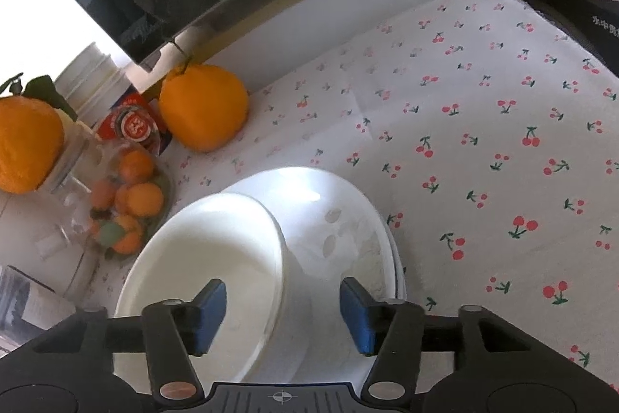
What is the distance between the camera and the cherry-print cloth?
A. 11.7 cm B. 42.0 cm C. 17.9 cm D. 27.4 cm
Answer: C
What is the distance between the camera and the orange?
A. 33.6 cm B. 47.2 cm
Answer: A
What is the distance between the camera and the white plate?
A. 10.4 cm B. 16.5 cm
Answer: B
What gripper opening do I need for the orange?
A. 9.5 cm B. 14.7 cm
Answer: A
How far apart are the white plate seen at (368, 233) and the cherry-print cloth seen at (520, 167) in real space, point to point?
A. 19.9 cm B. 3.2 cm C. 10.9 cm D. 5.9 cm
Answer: C
